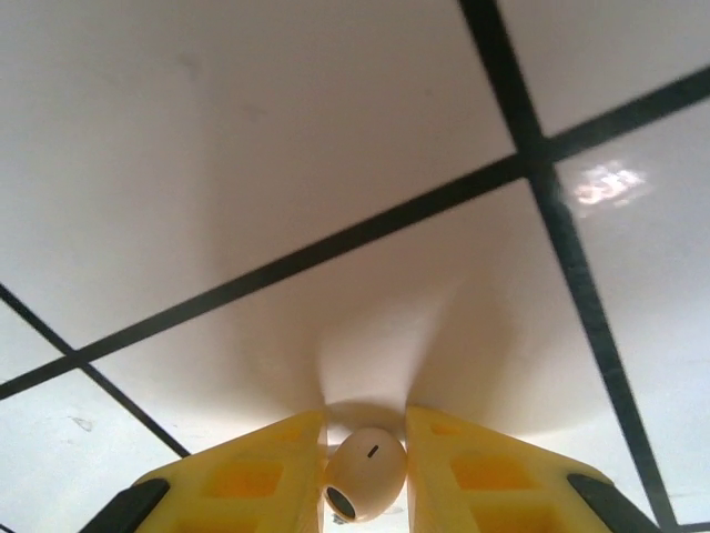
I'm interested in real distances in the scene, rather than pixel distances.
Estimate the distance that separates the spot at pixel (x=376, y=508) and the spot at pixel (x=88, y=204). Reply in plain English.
distance from the spot at pixel (x=376, y=508) to the spot at pixel (x=88, y=204) is roughly 76 mm
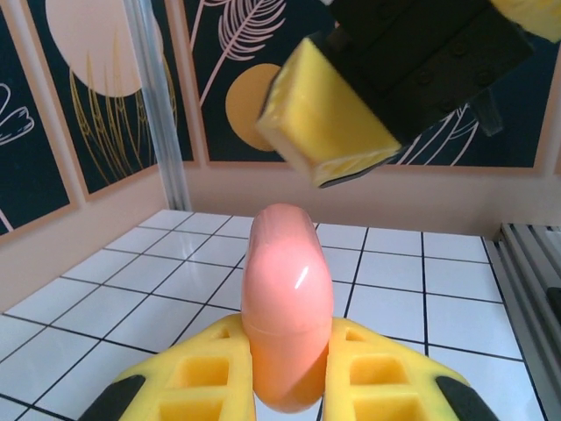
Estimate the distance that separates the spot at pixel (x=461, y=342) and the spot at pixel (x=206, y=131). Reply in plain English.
distance from the spot at pixel (x=461, y=342) to the spot at pixel (x=206, y=131) is roughly 652 mm
